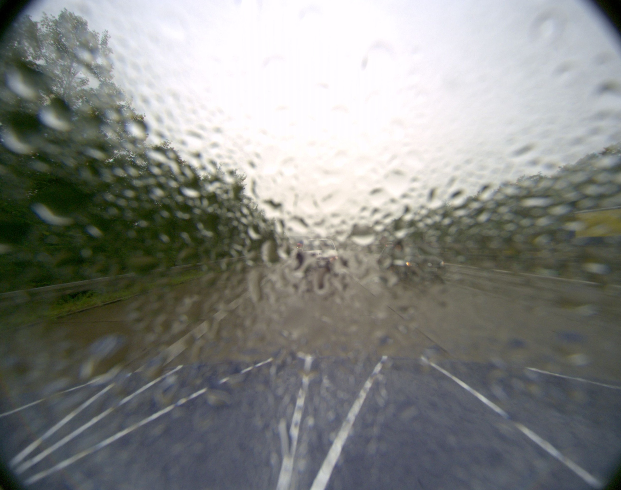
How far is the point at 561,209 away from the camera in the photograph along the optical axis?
1328 inches

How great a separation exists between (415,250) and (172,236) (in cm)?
2293

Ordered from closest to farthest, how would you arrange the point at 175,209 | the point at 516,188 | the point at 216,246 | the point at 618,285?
the point at 618,285 < the point at 175,209 < the point at 216,246 < the point at 516,188

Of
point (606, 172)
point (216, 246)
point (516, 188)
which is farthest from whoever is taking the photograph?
point (516, 188)

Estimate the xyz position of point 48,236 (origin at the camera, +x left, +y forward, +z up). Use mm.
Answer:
(10284, 8516, 441)

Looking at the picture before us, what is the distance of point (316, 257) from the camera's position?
1181cm

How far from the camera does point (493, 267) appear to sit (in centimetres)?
1251

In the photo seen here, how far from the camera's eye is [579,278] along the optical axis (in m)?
8.47

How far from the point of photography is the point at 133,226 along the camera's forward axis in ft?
46.5

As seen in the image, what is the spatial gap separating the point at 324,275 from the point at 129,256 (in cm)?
1075

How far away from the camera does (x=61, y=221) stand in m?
9.08

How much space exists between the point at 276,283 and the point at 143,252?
9310 mm

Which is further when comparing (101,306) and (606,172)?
(606,172)

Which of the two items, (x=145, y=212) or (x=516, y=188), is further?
(x=516, y=188)

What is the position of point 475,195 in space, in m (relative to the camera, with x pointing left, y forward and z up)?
(-42.42, 56.47, 13.39)

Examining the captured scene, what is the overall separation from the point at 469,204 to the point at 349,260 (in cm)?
4908

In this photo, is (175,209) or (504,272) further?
(175,209)

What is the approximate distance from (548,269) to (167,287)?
1721 centimetres

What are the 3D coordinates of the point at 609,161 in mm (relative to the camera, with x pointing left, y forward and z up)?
(-39055, 28563, 11248)

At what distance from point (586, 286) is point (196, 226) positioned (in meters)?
22.9

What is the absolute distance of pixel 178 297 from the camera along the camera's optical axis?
24.8 feet

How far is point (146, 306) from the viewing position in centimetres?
649

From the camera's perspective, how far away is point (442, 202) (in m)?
67.5
